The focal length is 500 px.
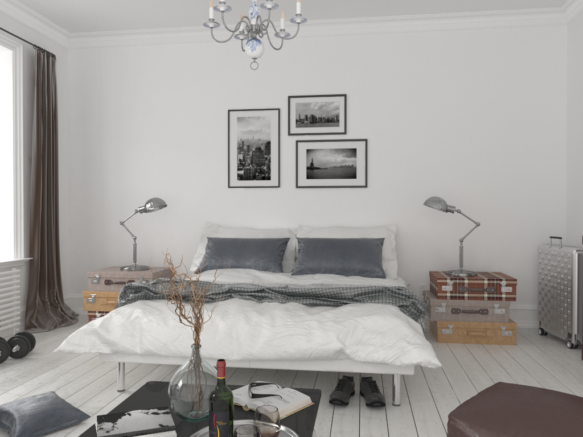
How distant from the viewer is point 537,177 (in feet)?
15.9

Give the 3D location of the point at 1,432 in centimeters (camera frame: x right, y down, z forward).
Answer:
(-145, 108, 253)

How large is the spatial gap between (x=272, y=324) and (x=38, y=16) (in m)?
4.00

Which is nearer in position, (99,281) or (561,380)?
(561,380)

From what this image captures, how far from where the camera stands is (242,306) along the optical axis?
3.11 metres

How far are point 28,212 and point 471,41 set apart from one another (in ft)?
15.1

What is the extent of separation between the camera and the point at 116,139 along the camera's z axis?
17.8 ft

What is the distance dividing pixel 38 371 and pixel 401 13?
436 cm

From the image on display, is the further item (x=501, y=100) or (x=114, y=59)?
(x=114, y=59)

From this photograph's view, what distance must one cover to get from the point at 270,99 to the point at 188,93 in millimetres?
887

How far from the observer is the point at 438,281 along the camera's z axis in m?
4.29

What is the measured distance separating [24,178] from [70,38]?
5.59ft

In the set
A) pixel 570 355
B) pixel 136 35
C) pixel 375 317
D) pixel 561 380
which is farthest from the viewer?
pixel 136 35

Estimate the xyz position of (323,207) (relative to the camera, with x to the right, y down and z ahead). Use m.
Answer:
(0.33, -0.11, 5.13)

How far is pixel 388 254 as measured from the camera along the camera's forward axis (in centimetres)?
468

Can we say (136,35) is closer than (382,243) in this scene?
No

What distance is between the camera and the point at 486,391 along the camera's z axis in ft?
6.71

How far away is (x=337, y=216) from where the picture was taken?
5.11m

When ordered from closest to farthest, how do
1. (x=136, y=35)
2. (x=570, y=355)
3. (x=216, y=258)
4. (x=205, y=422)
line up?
(x=205, y=422) → (x=570, y=355) → (x=216, y=258) → (x=136, y=35)

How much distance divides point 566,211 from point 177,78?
410 cm

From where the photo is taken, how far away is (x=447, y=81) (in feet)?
16.2

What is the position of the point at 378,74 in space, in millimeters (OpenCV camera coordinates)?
(867, -1440, 5039)

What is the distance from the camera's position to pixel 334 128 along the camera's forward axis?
5096 millimetres
